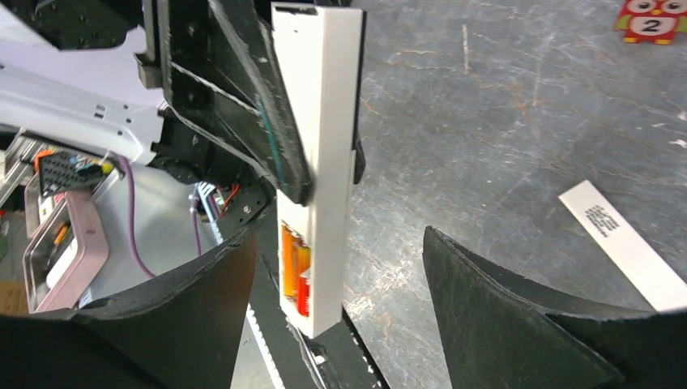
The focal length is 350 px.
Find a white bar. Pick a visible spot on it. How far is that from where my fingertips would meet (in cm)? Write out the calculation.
Where the fingertips would meet: at (338, 236), depth ≈ 14.9 cm
White bar: at (654, 279), depth ≈ 28.2 cm
Forward = object depth - fingertip depth = 28.2 - 14.9 = 13.3 cm
Right of the fingertips ≈ 25.6 cm
Down from the fingertips ≈ 5.1 cm
Distance = √(forward² + right² + down²) = √(13.3² + 25.6² + 5.1²) = 29.3 cm
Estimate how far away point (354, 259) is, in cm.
42.6
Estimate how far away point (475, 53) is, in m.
0.42
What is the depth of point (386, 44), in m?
0.49
